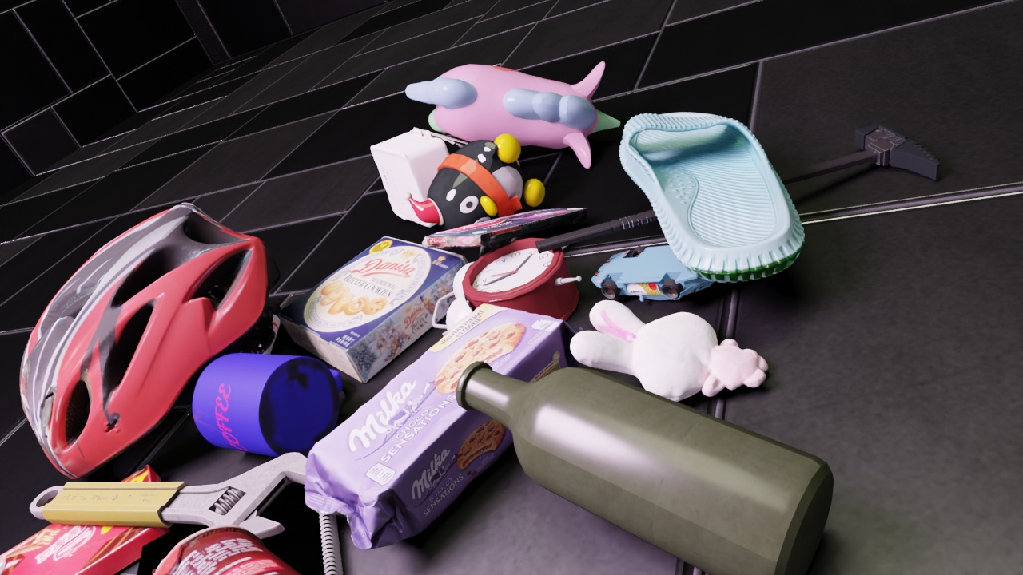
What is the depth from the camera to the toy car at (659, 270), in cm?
58.2
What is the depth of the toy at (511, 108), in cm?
85.3
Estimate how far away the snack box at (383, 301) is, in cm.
70.8
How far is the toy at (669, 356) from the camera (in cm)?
49.0
